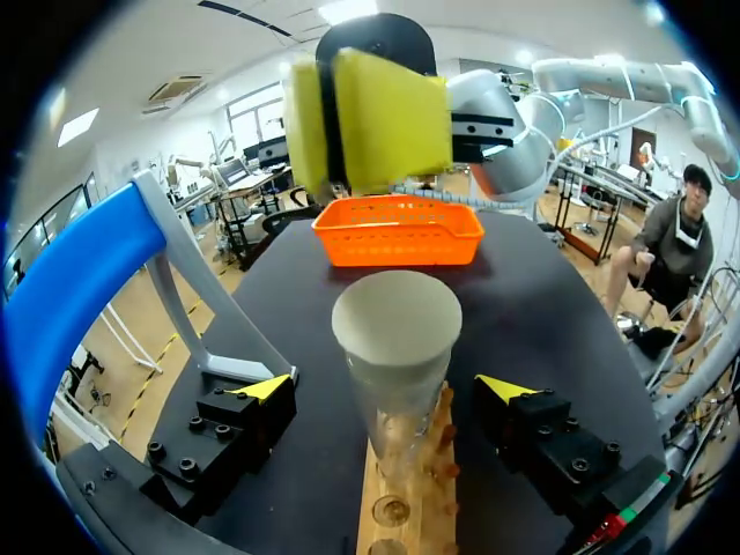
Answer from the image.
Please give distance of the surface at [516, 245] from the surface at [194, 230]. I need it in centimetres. 481.6 centimeters
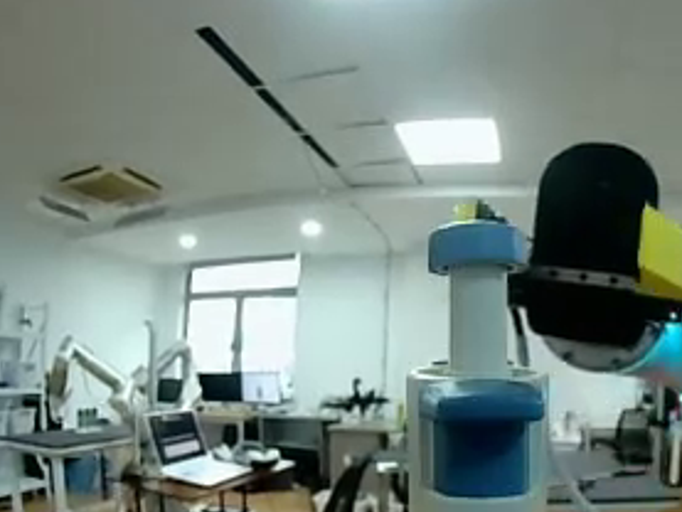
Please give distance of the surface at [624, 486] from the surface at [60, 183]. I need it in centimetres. 428.7 centimeters
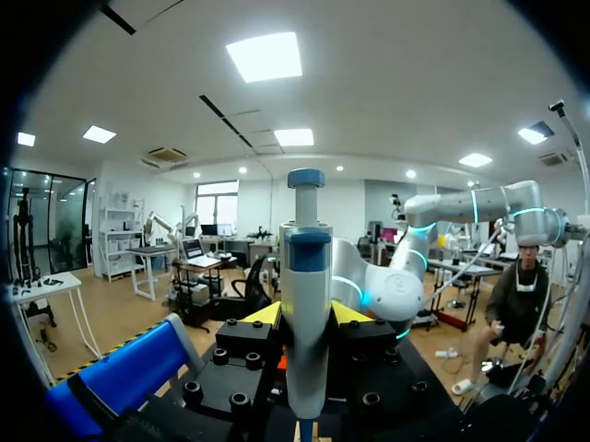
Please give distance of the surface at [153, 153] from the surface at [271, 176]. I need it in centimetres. 320.6 centimeters
